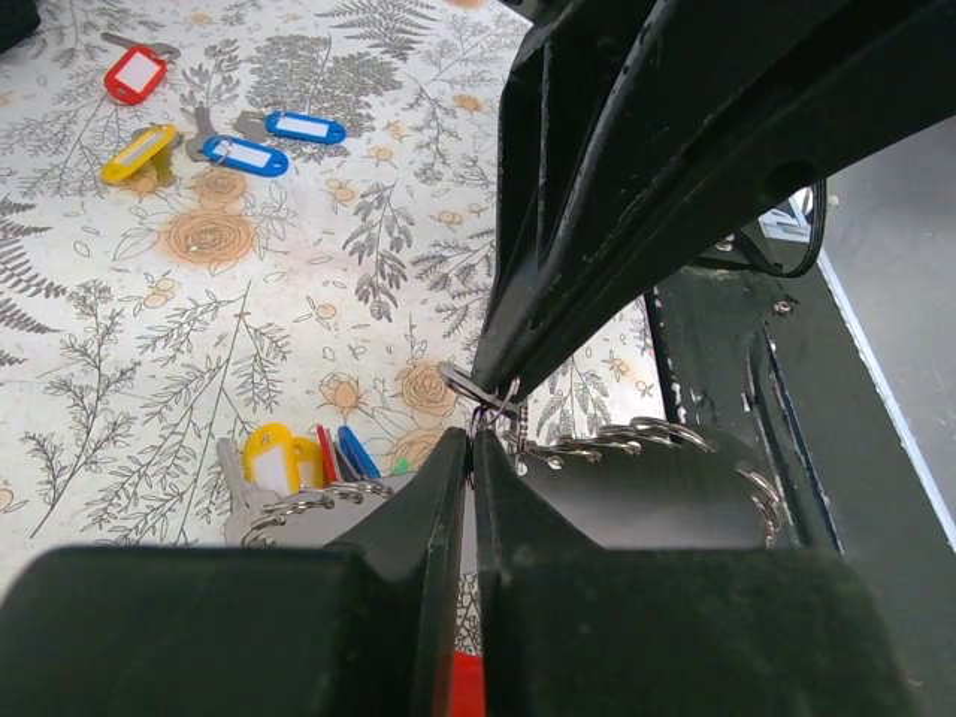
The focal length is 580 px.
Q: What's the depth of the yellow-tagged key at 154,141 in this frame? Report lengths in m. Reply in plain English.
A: The yellow-tagged key at 154,141 has a depth from the camera of 0.310 m.
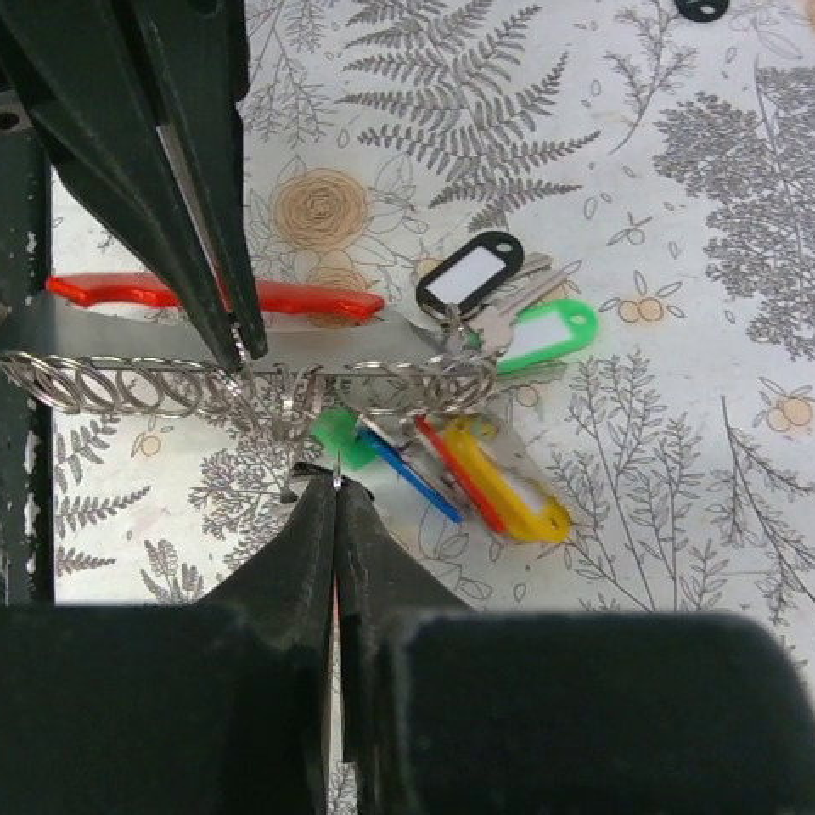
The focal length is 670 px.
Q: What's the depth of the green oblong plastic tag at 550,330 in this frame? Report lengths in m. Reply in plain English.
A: The green oblong plastic tag at 550,330 has a depth from the camera of 0.243 m.
